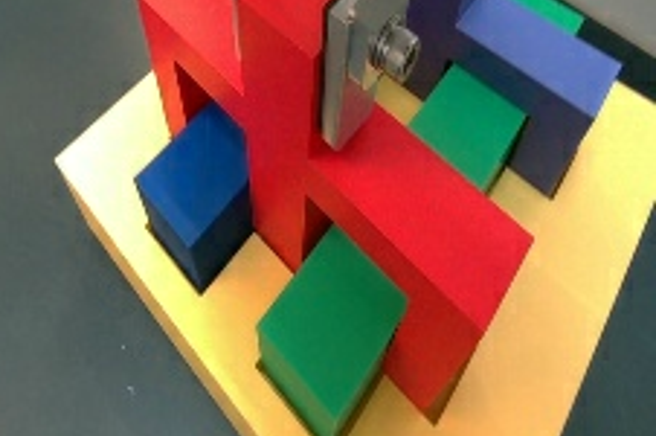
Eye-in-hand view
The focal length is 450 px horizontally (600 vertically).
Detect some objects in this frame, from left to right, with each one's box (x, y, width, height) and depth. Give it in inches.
1. blue block: [136, 102, 117, 189]; 7.4 in
2. green block: [409, 67, 116, 125]; 7.9 in

